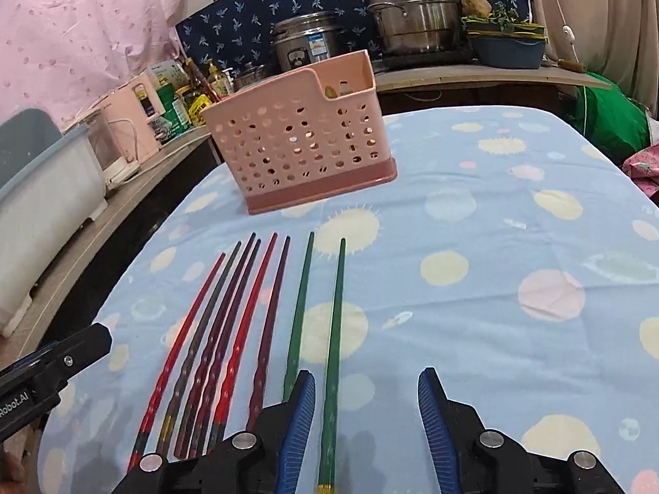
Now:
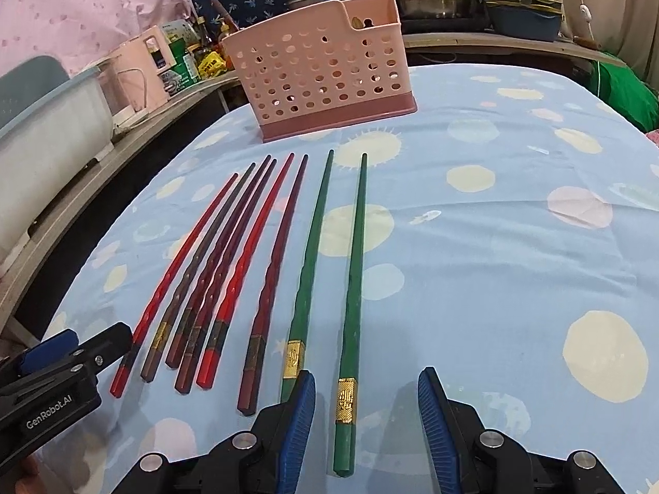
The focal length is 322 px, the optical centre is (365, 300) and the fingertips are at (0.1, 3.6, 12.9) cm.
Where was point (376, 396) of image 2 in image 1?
out of view
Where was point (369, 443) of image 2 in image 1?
out of view
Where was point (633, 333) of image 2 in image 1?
[589, 433]
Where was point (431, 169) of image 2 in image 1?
[406, 258]
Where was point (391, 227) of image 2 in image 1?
[365, 332]
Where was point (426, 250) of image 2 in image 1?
[397, 357]
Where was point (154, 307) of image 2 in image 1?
[157, 399]
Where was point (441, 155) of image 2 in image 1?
[417, 239]
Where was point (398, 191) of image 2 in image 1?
[374, 286]
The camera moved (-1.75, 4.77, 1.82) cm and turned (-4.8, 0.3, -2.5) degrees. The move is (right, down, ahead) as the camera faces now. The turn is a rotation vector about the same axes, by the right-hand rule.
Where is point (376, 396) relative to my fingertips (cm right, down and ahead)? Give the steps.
In image 1: out of view, so can't triangulate
Estimated depth ≈ 13.1 cm
Right of the camera ≈ 0.5 cm
Down from the camera ≈ 4.1 cm
Offset = (right, down, depth) - fingertips = (0.5, 4.1, 13.1) - (0.1, 3.6, 12.9) = (0.4, 0.5, 0.2) cm
If I closed now, would that point be between the fingertips? yes
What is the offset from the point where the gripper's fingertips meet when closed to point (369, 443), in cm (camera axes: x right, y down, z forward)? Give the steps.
In image 1: out of view, so can't triangulate
Estimated depth ≈ 11.9 cm
Right of the camera ≈ 0.1 cm
Down from the camera ≈ 5.7 cm
Offset = (right, down, depth) - fingertips = (0.1, 5.7, 11.9) - (0.1, 3.6, 12.9) = (0.0, 2.1, -1.0) cm
If I closed now, would that point be between the fingertips? maybe
